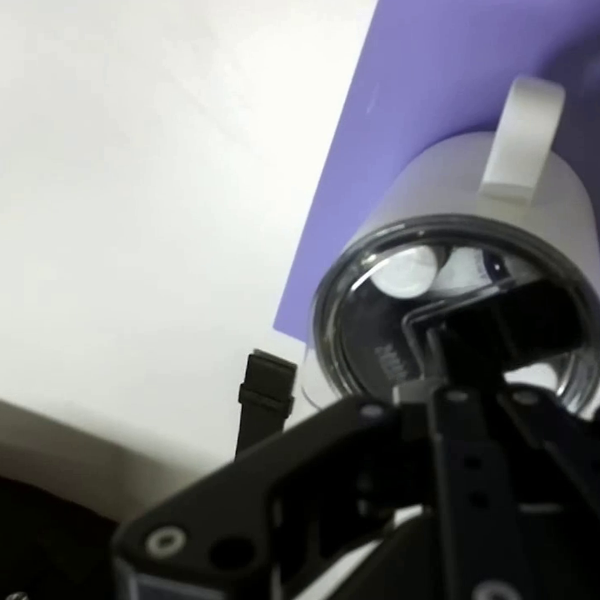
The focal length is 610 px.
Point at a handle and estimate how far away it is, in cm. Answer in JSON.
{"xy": [522, 137], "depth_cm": 16.0}
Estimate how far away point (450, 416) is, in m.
0.12
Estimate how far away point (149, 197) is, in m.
0.30
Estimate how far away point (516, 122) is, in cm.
16.1
